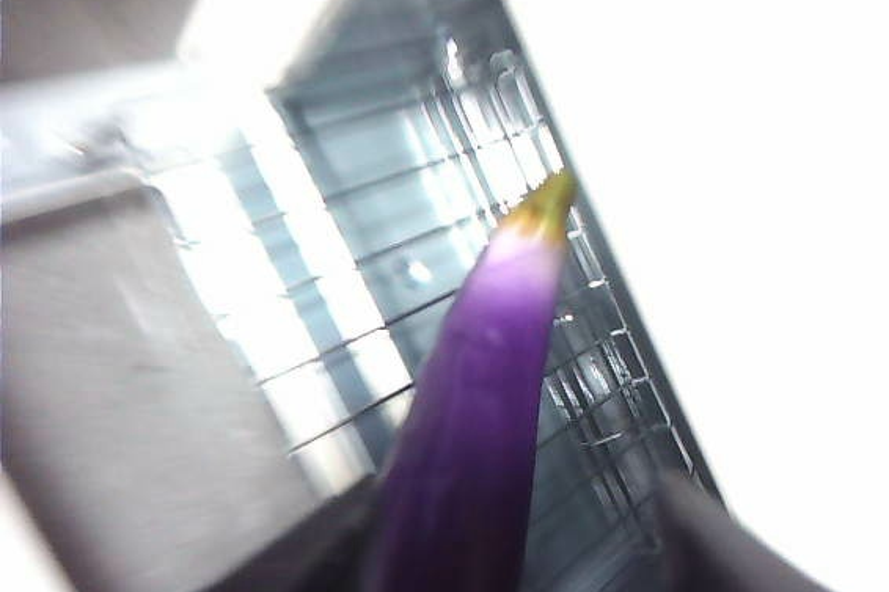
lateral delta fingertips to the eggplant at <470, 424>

left by 9 millimeters

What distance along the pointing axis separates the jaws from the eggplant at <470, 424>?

9 millimeters

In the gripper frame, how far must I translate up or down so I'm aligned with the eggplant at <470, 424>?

up by 9 millimeters

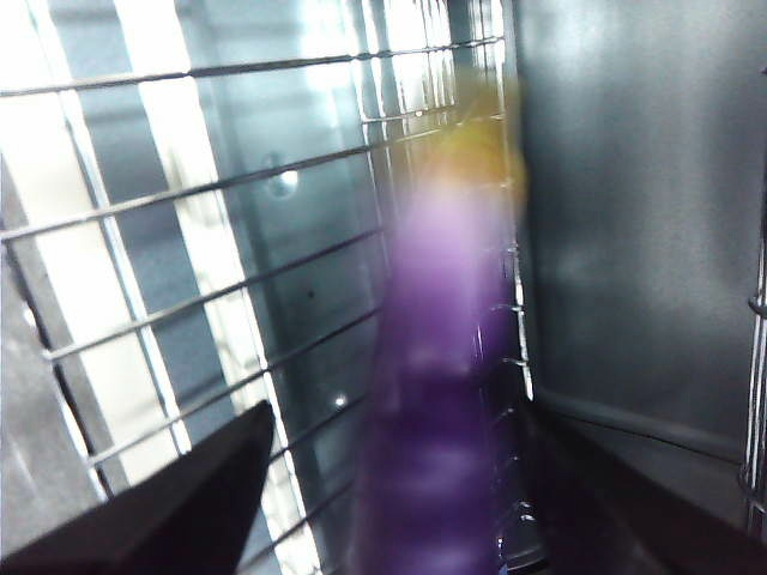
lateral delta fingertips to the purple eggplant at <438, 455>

right by 12 millimeters

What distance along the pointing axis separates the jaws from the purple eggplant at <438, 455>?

19 millimeters

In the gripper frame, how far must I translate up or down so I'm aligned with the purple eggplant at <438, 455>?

down by 27 millimeters

